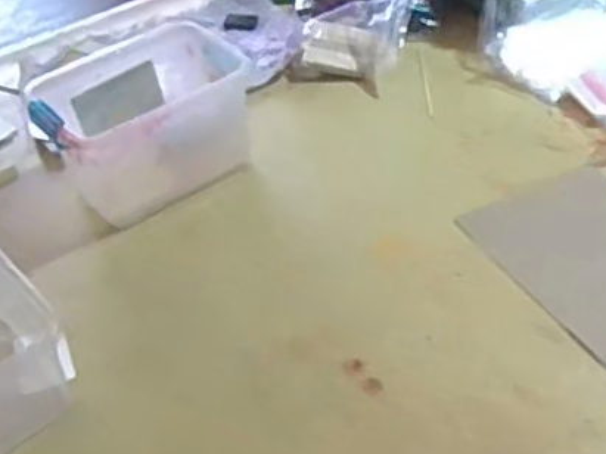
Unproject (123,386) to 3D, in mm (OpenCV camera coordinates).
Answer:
(-201, 178, 940)

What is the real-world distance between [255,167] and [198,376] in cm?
35.7

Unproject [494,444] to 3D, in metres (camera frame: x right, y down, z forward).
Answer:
(0.194, 0.222, 0.861)

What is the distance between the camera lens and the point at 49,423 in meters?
0.90

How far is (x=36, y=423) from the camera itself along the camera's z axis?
89.0 centimetres

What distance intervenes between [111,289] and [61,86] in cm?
32.3

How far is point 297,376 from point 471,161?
0.41m

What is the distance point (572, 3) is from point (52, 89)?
32.54 inches

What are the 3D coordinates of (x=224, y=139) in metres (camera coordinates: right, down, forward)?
(-0.108, -0.119, 1.167)

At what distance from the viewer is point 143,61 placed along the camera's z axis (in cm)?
123.6

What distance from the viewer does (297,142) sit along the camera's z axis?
4.098 feet

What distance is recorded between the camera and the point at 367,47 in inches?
54.41

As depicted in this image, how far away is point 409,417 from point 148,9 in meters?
1.04

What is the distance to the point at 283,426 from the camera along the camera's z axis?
0.92m

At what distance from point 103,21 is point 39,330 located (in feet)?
2.77

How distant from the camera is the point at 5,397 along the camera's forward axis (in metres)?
0.88

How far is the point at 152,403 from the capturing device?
3.036 ft

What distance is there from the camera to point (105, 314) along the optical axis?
1020 millimetres
